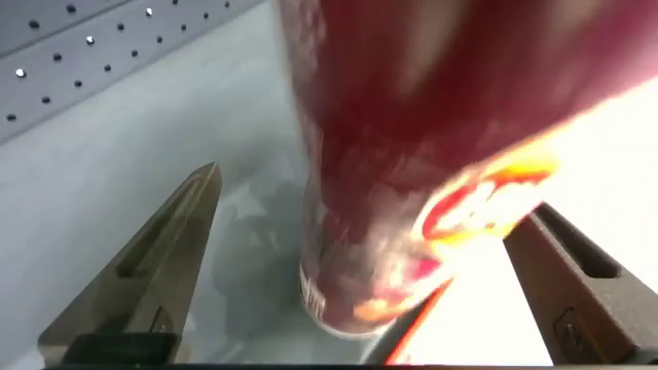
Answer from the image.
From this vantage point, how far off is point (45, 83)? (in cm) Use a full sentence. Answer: Seen from the camera, point (45, 83) lies at a depth of 24.7 centimeters.
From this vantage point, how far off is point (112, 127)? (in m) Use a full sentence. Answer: The distance from the camera to point (112, 127) is 0.256 meters.
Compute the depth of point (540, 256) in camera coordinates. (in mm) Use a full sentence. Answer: Point (540, 256) has a depth from the camera of 91 millimeters.
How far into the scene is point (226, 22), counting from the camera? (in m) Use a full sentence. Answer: In camera coordinates, point (226, 22) has a depth of 0.331 meters.
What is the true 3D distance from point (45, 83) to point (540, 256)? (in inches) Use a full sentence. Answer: The real-world distance between point (45, 83) and point (540, 256) is approximately 12.7 inches.
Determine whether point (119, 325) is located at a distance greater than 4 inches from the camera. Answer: No
